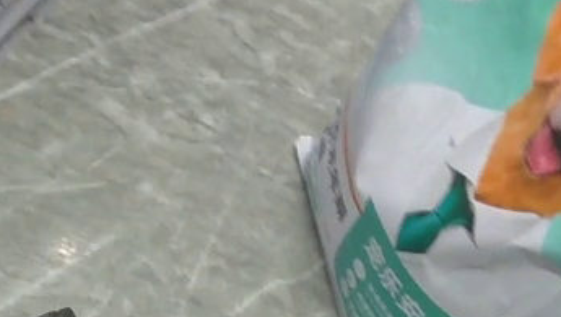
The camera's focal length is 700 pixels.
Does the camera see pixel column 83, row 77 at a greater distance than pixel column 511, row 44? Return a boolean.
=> True
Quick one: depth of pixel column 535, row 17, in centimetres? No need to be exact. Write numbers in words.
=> Thirty-three centimetres.
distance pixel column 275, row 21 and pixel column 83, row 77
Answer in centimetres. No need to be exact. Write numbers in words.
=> Eighteen centimetres.
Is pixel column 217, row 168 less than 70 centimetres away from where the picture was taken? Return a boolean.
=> True
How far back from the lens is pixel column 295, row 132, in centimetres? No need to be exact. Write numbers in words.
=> Fifty-six centimetres.
